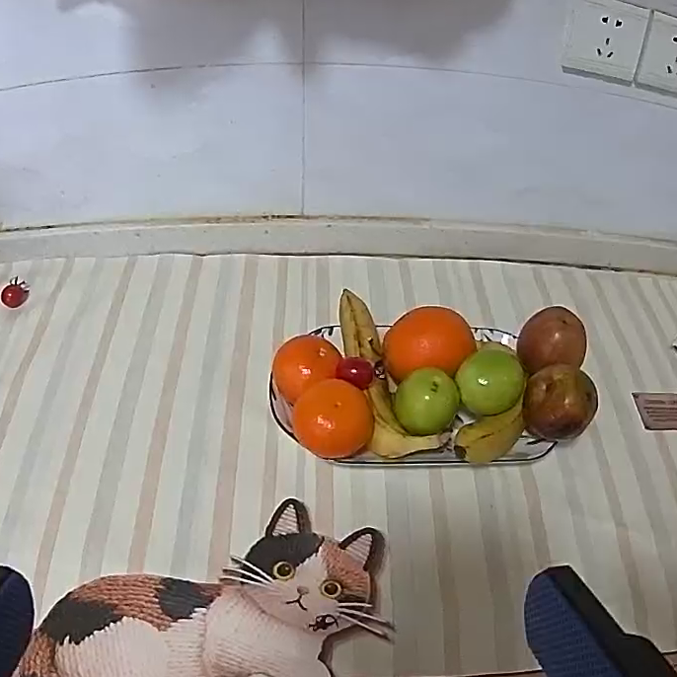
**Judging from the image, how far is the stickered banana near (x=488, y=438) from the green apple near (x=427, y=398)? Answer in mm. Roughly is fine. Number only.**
57

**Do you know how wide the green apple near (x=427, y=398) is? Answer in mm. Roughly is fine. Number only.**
51

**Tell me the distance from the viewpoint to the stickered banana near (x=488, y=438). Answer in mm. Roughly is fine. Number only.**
446

